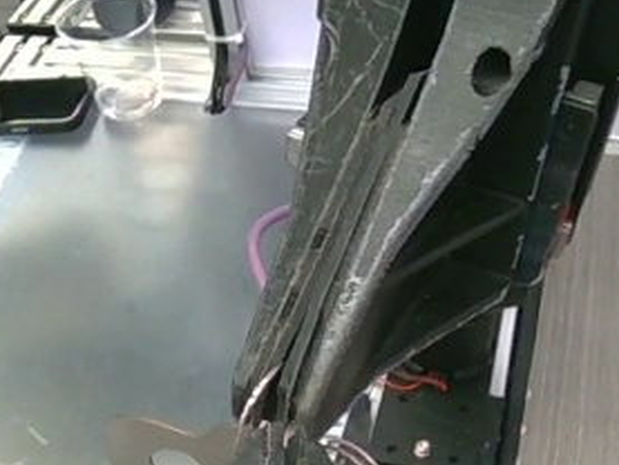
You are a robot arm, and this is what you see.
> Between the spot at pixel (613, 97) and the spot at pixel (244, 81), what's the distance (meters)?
0.670 meters
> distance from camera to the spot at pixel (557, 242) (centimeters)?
Estimated at 21.7 centimeters.
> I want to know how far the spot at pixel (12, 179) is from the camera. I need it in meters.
It's roughly 0.784 meters from the lens.
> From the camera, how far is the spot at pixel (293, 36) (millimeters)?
The spot at pixel (293, 36) sits about 820 millimeters away.
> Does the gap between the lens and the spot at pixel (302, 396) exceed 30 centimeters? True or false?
False
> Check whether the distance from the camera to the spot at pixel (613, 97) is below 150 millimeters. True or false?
False
